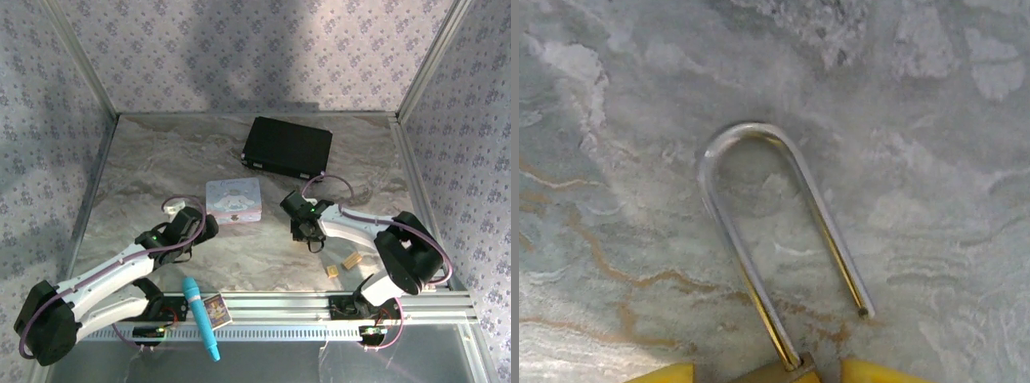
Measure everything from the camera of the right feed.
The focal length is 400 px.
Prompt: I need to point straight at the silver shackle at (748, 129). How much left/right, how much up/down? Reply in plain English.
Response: 0.2 in to the left and 2.1 in up to line up with the silver shackle at (748, 129).

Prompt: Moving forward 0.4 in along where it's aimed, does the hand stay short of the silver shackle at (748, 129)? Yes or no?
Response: yes

